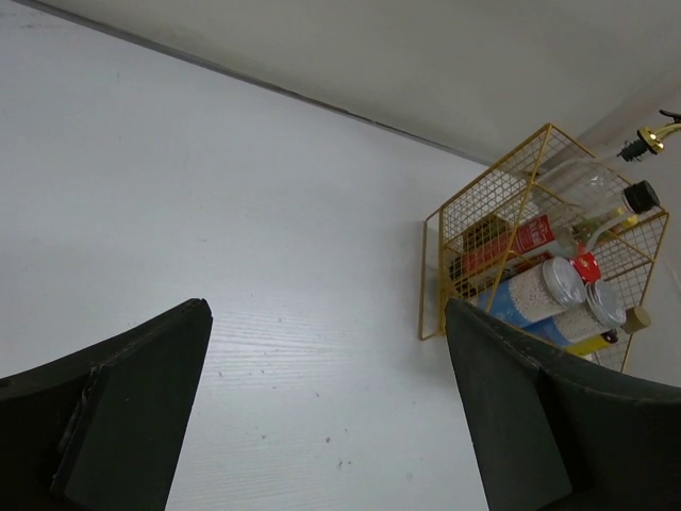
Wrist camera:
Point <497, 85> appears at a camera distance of 0.716 meters.
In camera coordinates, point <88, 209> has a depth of 0.406 meters.
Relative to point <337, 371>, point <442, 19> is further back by 0.115 meters.
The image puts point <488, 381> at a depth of 0.105 meters.
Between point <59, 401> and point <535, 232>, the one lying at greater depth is point <535, 232>.
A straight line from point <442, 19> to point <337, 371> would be 0.503 meters long.
